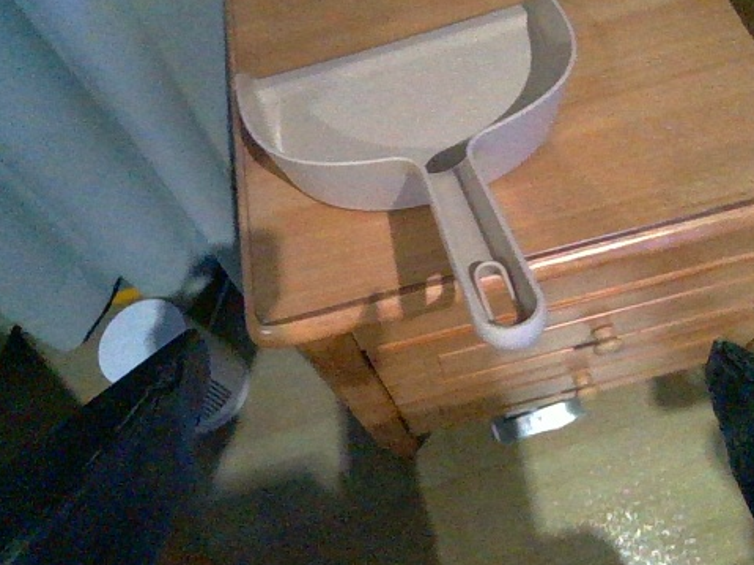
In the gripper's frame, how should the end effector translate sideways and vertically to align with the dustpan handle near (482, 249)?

Go 1.2 in to the right and 3.6 in down.

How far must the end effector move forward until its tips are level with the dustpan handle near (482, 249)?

7.0 in or so.

